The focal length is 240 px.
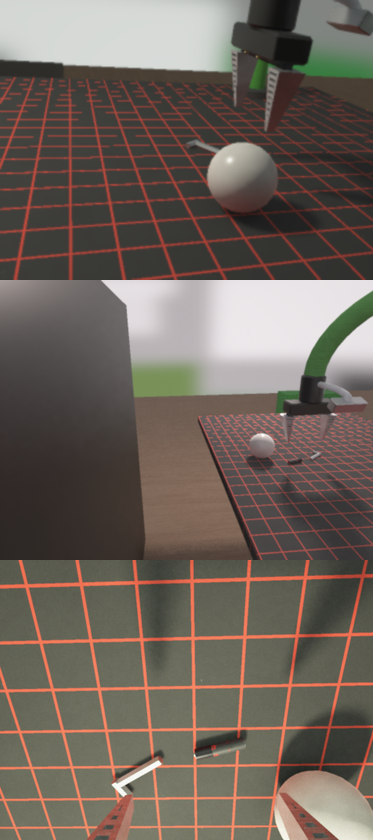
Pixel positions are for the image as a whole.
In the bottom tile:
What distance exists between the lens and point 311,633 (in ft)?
0.582

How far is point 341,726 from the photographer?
205 millimetres

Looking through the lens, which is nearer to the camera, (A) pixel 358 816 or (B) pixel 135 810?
(A) pixel 358 816

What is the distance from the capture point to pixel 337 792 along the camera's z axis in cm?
17.4

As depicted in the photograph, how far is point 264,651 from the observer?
0.183 meters

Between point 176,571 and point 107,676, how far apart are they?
0.310 ft

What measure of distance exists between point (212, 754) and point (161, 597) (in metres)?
0.132

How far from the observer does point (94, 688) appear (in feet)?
0.645

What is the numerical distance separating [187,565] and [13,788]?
0.857ft

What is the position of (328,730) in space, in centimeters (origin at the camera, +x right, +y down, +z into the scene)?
(12.4, 2.6, 20.7)

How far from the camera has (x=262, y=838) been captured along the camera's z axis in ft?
0.845

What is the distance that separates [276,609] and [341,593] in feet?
0.149

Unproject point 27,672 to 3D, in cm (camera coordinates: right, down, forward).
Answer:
(-12.9, -2.2, 19.3)

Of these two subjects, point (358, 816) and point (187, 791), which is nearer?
point (358, 816)

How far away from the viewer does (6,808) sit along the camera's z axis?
0.248 m

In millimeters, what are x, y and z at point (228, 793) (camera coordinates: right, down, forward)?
(42, 92, 235)

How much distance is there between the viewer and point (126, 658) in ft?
0.613

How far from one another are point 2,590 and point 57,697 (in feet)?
0.278

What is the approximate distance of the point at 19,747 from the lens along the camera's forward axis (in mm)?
219

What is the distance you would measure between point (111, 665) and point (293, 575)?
5.83 inches
